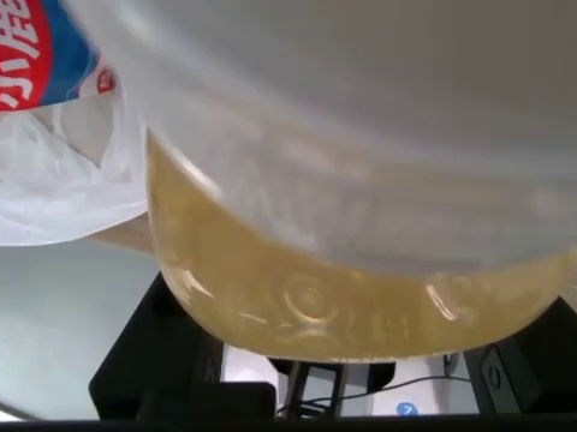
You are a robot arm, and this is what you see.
| estimated depth of point 42,114 (mm) | 314 |
| farther from lens, point 88,63 or point 90,192 | point 90,192 |
| depth to point 64,156 (mm) | 317 |
| point 45,190 observed depth (mm) | 296 |
| d(point 11,123, point 42,114) (mm) | 22 |
| point 89,121 depth (from camera) (mm) | 302 |
